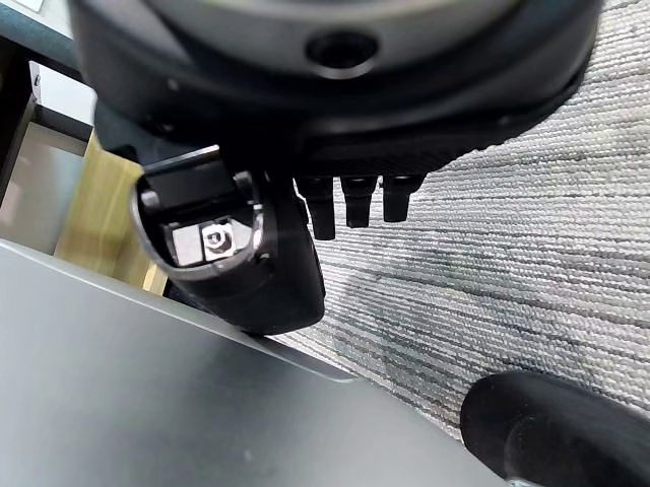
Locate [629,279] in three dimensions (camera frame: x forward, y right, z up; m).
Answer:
(0.149, 0.149, -0.014)

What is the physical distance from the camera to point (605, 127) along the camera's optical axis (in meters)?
0.165

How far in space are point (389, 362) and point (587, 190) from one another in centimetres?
16.0

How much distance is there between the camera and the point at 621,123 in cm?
16.1

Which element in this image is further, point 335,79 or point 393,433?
point 393,433

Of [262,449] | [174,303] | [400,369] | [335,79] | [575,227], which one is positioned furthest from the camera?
[400,369]

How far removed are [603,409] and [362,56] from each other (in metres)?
0.179

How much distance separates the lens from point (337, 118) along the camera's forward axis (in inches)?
2.20

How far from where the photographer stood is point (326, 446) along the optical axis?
0.080 m

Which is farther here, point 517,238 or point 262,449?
point 517,238

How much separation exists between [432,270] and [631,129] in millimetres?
128

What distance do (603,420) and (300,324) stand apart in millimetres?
140

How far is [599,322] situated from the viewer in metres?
0.154

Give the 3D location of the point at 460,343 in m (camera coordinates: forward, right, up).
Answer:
(0.197, 0.087, -0.059)

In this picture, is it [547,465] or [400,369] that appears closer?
[547,465]

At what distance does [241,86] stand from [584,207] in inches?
7.63

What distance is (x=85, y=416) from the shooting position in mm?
60

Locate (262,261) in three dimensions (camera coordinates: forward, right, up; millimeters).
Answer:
(75, -15, -2)

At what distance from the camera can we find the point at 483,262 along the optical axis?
19.8cm

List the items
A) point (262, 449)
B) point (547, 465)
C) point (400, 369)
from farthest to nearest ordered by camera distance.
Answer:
point (400, 369) > point (547, 465) > point (262, 449)

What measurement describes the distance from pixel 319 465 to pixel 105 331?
0.203ft

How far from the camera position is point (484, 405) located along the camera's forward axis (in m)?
0.167

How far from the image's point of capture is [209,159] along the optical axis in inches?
2.51
